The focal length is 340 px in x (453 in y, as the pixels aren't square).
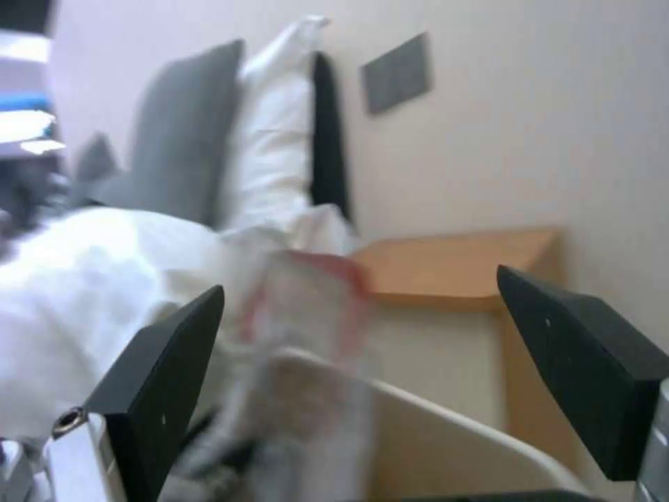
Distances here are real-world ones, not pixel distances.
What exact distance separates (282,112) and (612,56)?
2.094ft

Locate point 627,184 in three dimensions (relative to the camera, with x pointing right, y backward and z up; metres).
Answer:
(0.473, -0.541, 0.084)

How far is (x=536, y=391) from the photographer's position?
1.482 feet

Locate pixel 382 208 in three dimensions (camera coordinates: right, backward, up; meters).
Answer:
(0.126, -0.881, 0.087)

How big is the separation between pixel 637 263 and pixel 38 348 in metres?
0.870

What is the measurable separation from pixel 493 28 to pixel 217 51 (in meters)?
0.591

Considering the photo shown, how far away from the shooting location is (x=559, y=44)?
572 mm

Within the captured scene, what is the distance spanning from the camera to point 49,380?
40.5cm

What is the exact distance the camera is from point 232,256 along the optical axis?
637 millimetres

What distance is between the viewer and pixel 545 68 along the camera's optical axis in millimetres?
590

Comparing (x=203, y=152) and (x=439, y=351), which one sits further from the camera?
(x=203, y=152)

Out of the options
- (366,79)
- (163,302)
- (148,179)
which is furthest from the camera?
(366,79)

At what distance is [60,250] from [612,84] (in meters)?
0.833

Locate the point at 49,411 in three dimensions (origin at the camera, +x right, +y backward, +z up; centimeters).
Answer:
(-33.9, -40.0, -14.1)

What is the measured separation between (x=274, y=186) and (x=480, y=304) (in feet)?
1.762

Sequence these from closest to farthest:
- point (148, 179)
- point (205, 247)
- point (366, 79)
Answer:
point (205, 247) < point (148, 179) < point (366, 79)

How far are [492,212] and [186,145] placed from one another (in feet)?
2.134

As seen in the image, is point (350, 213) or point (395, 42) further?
point (350, 213)

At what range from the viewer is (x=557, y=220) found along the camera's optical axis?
2.021 feet

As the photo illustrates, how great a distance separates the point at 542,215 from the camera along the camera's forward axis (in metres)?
0.631

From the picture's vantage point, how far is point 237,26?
3.822 ft

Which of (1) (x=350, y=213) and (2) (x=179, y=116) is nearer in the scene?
(2) (x=179, y=116)

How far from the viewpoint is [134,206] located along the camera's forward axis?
725mm
